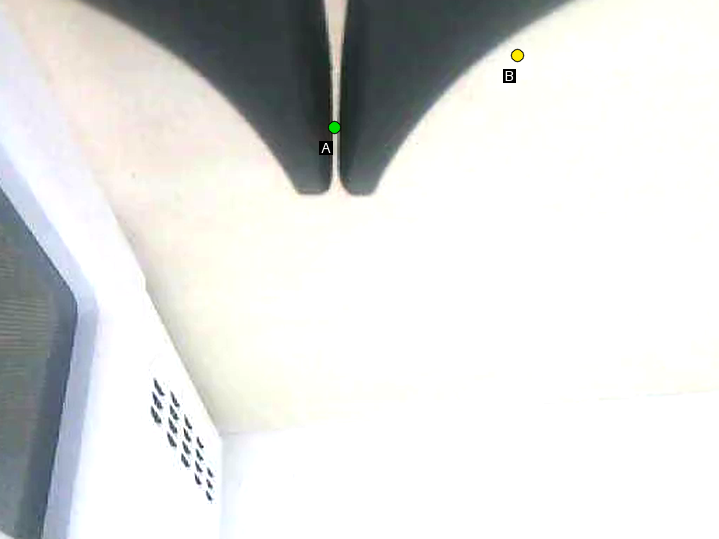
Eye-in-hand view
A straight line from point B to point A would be 26.8 centimeters long.
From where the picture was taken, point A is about 9.6 centimeters away.
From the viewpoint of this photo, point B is 33.8 centimeters away.
